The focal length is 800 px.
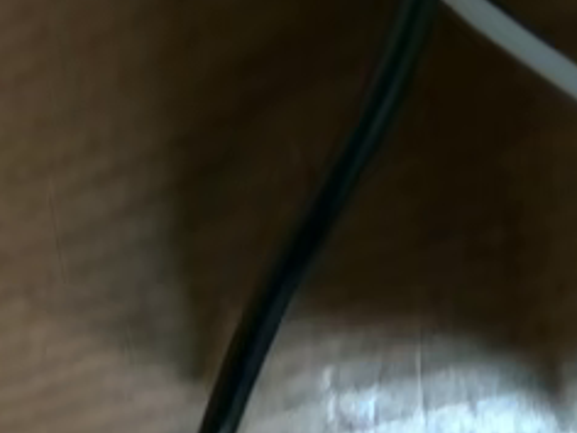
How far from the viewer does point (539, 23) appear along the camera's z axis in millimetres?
94

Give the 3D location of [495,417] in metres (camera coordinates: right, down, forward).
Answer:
(0.029, 0.028, 0.108)

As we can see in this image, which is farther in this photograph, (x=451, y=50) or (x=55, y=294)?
(x=55, y=294)

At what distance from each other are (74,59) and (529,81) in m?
0.059

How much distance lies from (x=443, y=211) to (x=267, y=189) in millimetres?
23

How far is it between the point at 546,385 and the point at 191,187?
5.5 cm

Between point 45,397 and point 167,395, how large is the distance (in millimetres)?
20

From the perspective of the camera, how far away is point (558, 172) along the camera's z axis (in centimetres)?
9.8

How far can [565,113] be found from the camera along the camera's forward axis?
0.314 feet

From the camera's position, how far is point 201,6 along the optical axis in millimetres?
102

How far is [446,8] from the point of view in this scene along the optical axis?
0.096 metres

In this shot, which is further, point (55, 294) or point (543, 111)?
point (55, 294)

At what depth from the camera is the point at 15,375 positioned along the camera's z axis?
124 mm

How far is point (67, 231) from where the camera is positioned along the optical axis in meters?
0.115

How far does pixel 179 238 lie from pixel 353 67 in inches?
1.33

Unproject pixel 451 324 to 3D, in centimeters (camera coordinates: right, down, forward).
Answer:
(2.2, 1.5, 10.6)

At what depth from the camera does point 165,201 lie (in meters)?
0.110

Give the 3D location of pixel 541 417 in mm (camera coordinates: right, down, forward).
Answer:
(35, 28, 107)

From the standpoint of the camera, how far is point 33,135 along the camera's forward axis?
0.368 feet

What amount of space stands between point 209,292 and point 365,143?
0.102 feet
